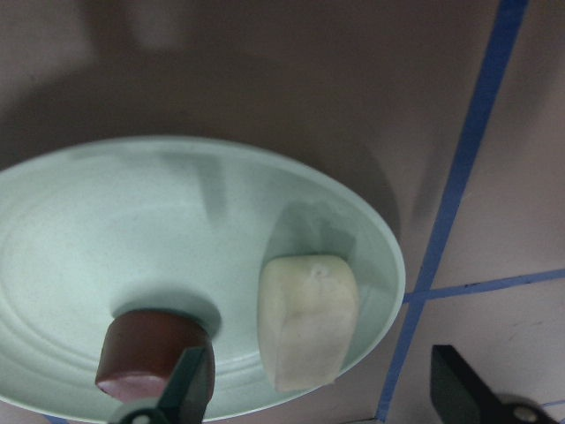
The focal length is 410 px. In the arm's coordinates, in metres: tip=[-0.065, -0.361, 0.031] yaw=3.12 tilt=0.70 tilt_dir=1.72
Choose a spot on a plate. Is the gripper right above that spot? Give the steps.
Plate: pixel (118, 225)
Spot straight below the gripper: (316, 360)
Gap right in the picture ~ -0.068 m
Gap up in the picture ~ 0.047 m
Picture right, in the arm's axes = (cos(yaw), sin(yaw)) = (cos(3.12), sin(3.12)) = (-1.000, 0.022)
Picture up, in the arm's axes = (-sin(yaw), cos(yaw)) = (-0.022, -1.000)
Move = gap right * picture right + gap up * picture up = -0.068 * (-1.000, 0.022) + 0.047 * (-0.022, -1.000) = (0.067, -0.048) m
Target = tip + move = (-0.065, -0.361) + (0.067, -0.048) = (0.002, -0.409) m
Length of the move = sqrt(0.067**2 + (-0.048)**2) = 0.082 m
Lined up (within 0.02 m)? 0.082 >= 0.02, so no
